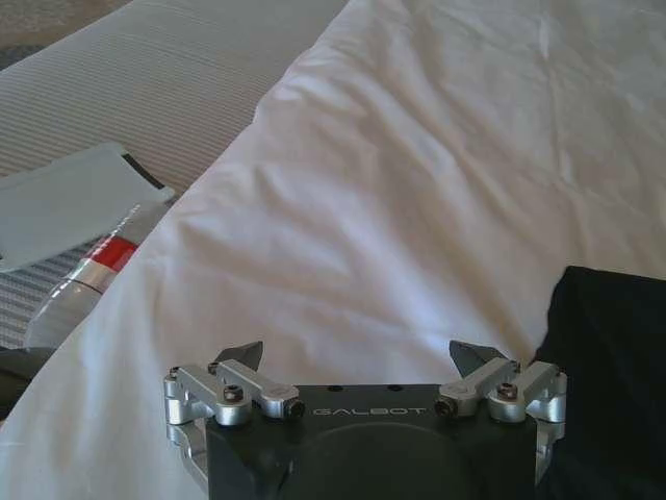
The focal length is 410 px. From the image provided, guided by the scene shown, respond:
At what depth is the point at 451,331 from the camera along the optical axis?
0.859ft

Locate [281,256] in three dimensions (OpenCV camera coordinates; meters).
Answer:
(-0.037, 0.001, 0.283)

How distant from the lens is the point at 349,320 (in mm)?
261

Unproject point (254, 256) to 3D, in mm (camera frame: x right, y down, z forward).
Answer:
(-55, 1, 280)

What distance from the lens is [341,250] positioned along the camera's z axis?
0.957 ft

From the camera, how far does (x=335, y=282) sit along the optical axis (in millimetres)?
278

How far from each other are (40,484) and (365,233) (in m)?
0.228

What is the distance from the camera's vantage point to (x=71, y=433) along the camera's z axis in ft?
0.649

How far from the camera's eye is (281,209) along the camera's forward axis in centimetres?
30.7

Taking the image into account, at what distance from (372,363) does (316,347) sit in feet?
0.113

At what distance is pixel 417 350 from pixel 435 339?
0.047 feet

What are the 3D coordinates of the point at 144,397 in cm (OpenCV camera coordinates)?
(-9.7, 7.2, 20.8)

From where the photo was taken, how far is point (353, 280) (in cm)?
28.0

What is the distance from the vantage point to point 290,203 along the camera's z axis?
1.021ft

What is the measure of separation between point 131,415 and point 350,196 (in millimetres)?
205

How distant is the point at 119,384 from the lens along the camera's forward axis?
0.696 feet
